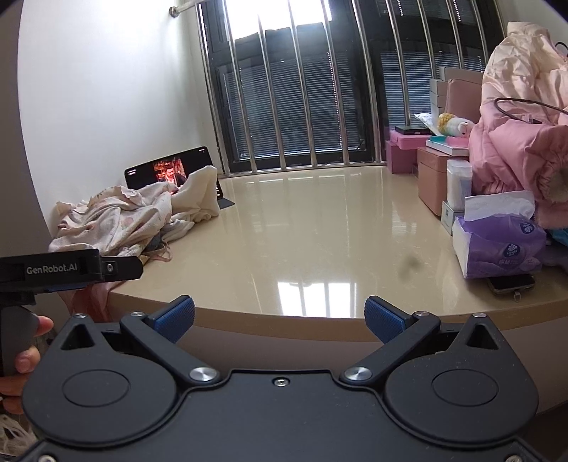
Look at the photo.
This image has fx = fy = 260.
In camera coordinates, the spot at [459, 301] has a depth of 10.5 inches.
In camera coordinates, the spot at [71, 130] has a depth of 20.1 inches.
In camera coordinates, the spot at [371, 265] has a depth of 14.9 inches.
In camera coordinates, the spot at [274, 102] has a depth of 37.1 inches.
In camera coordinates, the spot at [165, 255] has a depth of 20.2 inches.
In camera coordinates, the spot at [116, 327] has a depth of 3.0 inches.
